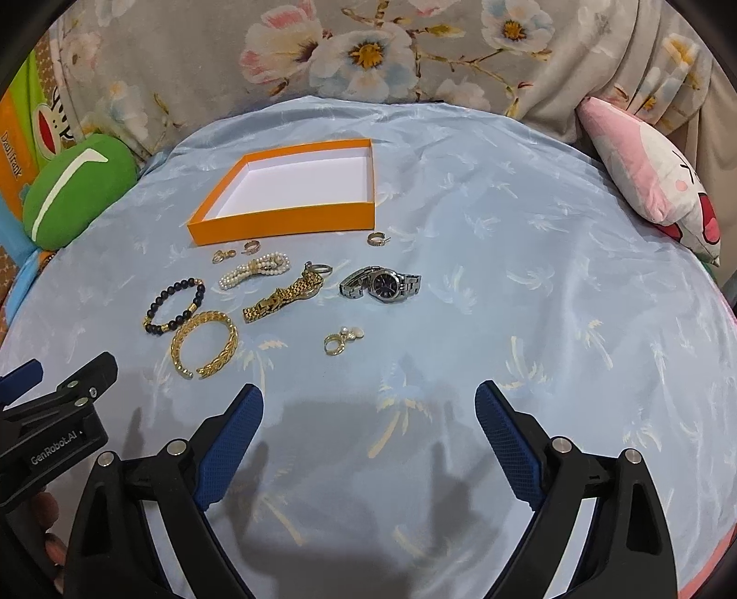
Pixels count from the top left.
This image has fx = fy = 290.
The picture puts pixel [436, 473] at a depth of 5.2 inches.
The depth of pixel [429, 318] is 8.0 inches.
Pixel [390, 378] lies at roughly 6.8 inches from the camera.
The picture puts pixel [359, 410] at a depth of 6.3 inches.
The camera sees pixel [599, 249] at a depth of 10.3 inches.
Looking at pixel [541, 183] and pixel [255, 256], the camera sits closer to pixel [255, 256].
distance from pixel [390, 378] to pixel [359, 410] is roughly 1.1 inches
